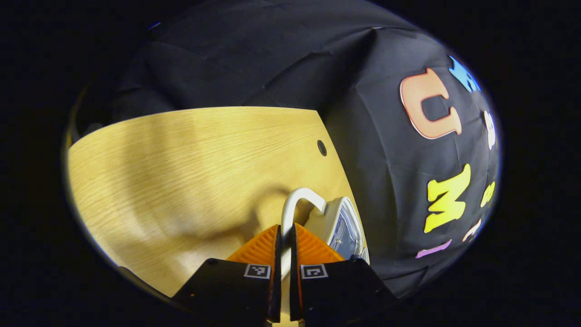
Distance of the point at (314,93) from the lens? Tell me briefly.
Measured from the camera, the point at (314,93) is 18.1 in away.
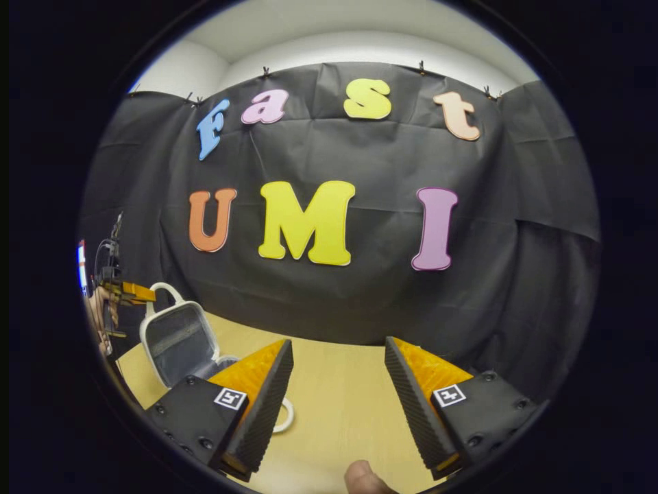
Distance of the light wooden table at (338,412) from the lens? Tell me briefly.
Measured from the camera, the light wooden table at (338,412) is 16.9 in away.
